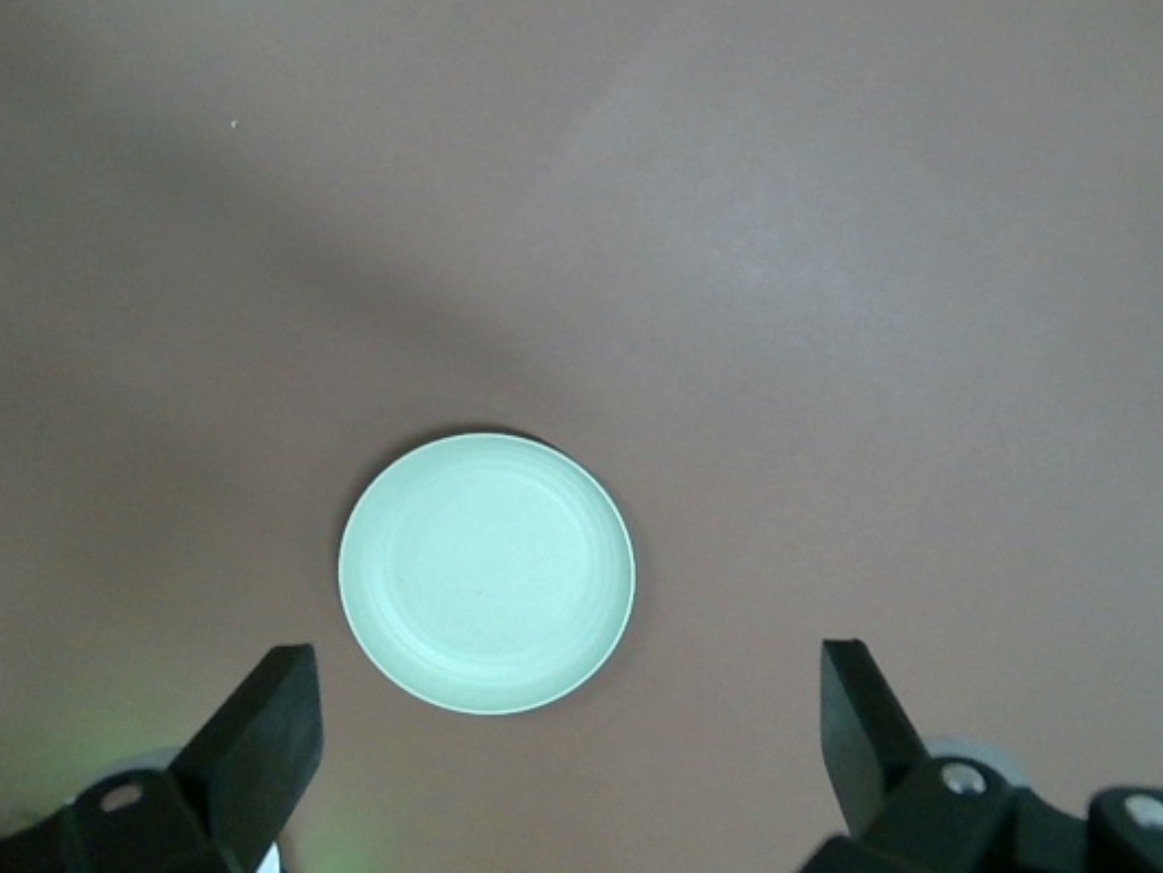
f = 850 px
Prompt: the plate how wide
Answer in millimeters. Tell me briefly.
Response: Something like 223 mm.

